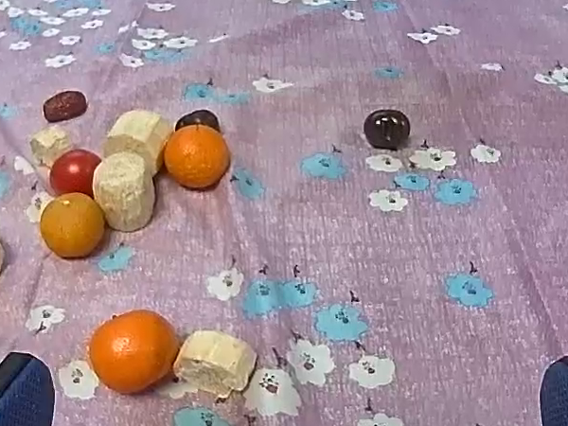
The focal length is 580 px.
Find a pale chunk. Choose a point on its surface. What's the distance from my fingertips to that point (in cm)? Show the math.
Where the fingertips would meet: pixel (299, 348), depth ≈ 12.9 cm
Pale chunk: pixel (216, 363), depth ≈ 20.2 cm
Forward = object depth - fingertip depth = 20.2 - 12.9 = 7.3 cm
Right of the fingertips ≈ -2.9 cm
Down from the fingertips ≈ 2.6 cm
Straight-line distance = √(forward² + right² + down²) = √(7.3² + (-2.9)² + 2.6²) = 8.3 cm
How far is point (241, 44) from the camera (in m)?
0.449
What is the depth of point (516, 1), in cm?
57.3
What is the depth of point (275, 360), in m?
0.229
